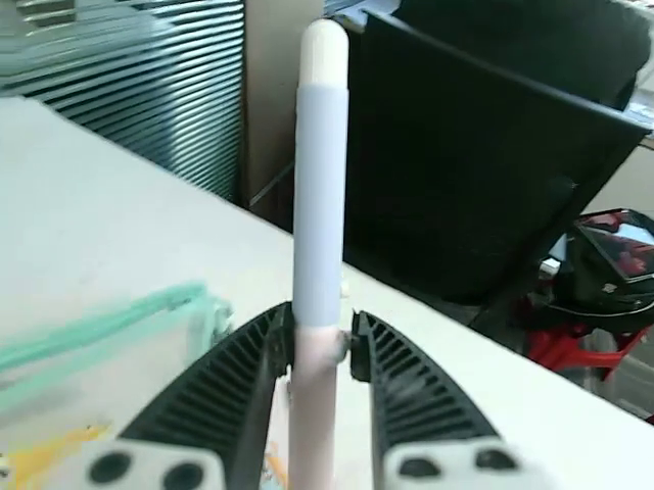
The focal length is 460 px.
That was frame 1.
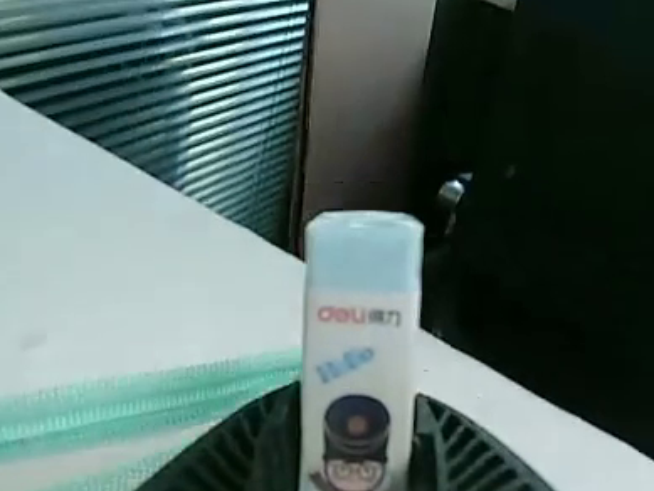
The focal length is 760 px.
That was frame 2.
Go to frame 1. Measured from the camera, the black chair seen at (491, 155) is 78.2 cm away.
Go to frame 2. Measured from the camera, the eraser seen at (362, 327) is 12.2 cm away.
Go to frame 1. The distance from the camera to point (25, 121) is 64.7 cm.
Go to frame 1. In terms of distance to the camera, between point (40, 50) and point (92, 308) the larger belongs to point (40, 50).
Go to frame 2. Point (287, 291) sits 57.8 cm from the camera.
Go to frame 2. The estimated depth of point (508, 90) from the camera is 81.0 cm.
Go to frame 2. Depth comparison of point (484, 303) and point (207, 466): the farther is point (484, 303).
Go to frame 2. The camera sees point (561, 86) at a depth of 76.2 cm.
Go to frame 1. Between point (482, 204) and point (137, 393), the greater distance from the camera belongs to point (482, 204).
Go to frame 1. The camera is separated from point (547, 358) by 159.2 cm.
